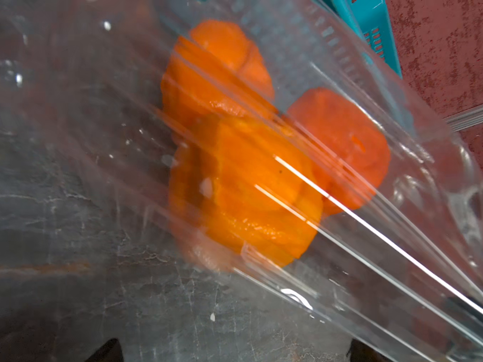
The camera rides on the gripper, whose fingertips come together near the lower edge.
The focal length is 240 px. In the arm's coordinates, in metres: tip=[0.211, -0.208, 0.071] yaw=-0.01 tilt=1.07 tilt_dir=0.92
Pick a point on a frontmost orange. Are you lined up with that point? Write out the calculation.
Frontmost orange: pixel (229, 61)
Where the gripper would land if lowered vertically: (158, 332)
Offset right in the image ≈ -0.005 m, ignoring height (the point only appears right of the landing spot because of the viewpoint)
Offset up in the image ≈ 0.133 m
Image right, in the arm's axes = (cos(yaw), sin(yaw)) = (cos(-0.01), sin(-0.01)) = (1.000, -0.010)
Image up, in the arm's axes = (-sin(yaw), cos(yaw)) = (0.010, 1.000)
Move = offset right × image right + offset up × image up = -0.005 × (1.000, -0.010) + 0.133 × (0.010, 1.000) = (-0.004, 0.133) m
New position = tip + move = (0.211, -0.208) + (-0.004, 0.133) = (0.207, -0.075) m
Length of the move = √((-0.004)² + 0.133²) = 0.133 m
Lined up (within 0.02 m)? 0.133 ≥ 0.02, so no
